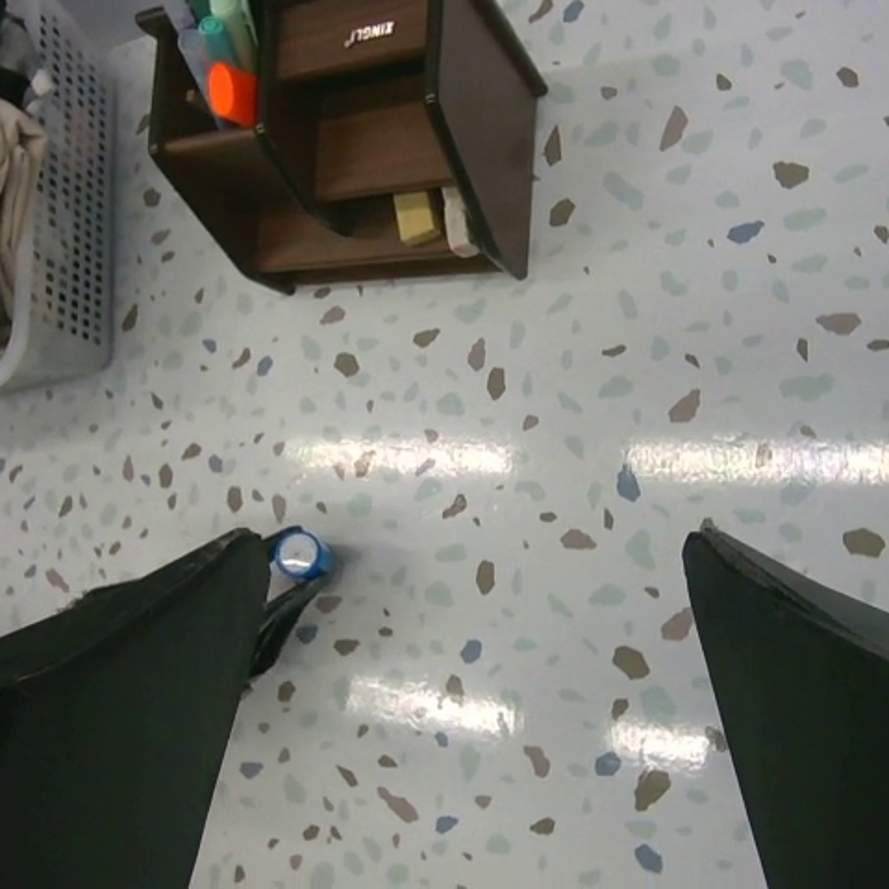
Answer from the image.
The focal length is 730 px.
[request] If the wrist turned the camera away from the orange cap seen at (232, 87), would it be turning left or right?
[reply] Right.
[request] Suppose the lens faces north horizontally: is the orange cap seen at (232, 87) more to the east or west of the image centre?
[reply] West.
